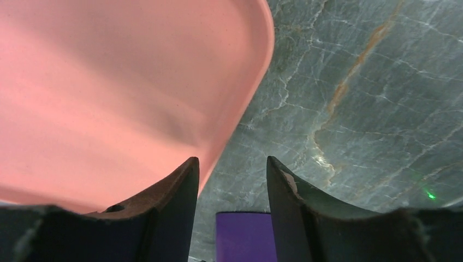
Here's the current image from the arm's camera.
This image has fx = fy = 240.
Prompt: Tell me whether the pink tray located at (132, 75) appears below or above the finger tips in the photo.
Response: In the photo, the pink tray located at (132, 75) is above the finger tips.

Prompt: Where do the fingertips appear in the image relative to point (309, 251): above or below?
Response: The fingertips appear above point (309, 251) in the image.

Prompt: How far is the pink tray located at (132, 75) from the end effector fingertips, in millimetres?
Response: Close to 77 mm.

